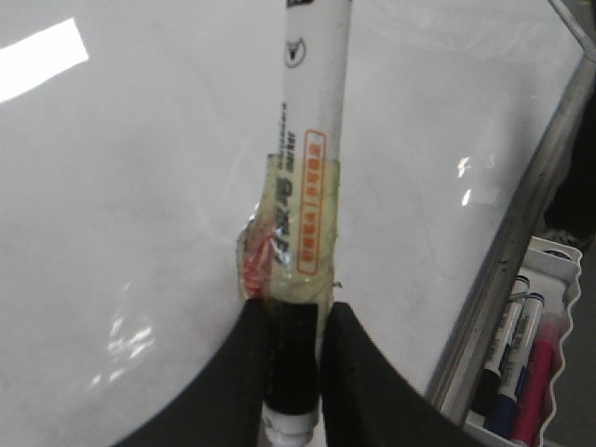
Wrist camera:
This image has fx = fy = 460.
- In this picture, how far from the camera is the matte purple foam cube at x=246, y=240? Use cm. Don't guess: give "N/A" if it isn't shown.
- N/A
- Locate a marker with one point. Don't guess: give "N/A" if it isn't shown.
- x=312, y=140
